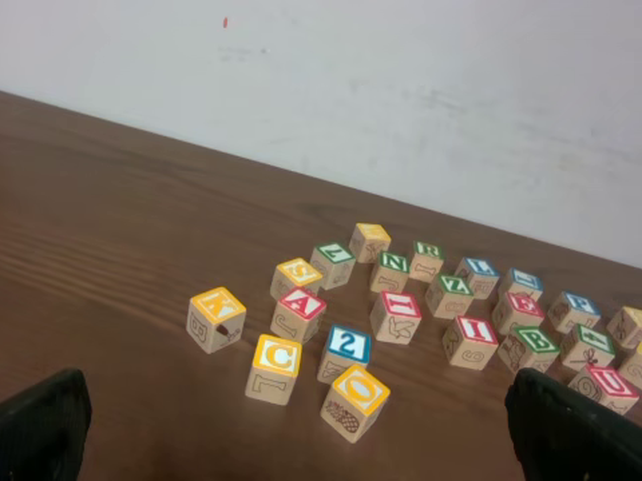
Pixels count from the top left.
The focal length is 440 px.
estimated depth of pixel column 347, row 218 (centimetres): 54
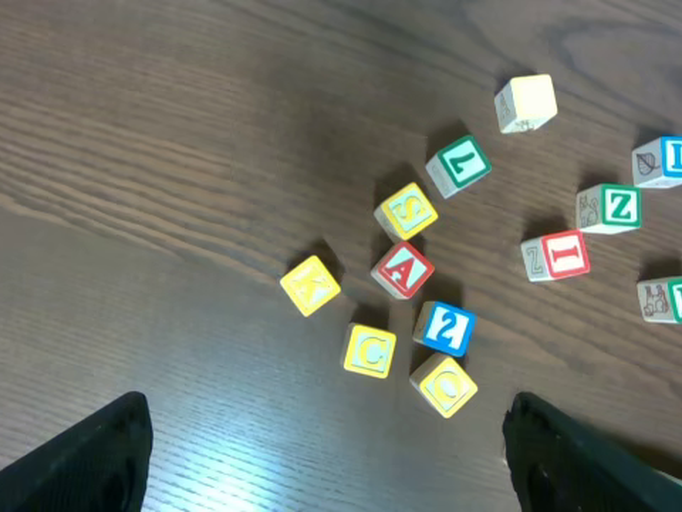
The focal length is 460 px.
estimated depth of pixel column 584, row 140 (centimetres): 37
